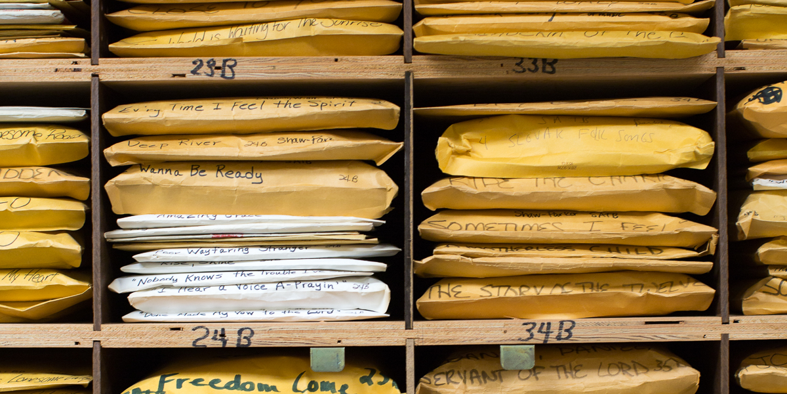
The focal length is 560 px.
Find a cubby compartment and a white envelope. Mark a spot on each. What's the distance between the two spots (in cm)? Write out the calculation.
Cubby compartment: at (249, 88), depth ≈ 60.9 cm
White envelope: at (255, 265), depth ≈ 56.3 cm
Difference in the image plane ≈ 18.9 cm
Depth difference = 60.9 - 56.3 = 4.6 cm
Distance = sqrt(difference in the image plane^2 + depth difference^2) = sqrt(18.9^2 + 4.6^2) = 19.5 cm
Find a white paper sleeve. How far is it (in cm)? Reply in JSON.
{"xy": [243, 230], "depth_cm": 55.9}
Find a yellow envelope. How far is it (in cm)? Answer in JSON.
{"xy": [571, 44], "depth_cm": 53.7}
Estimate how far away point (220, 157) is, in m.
0.559
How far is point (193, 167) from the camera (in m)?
0.569
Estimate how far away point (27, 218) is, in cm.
55.7
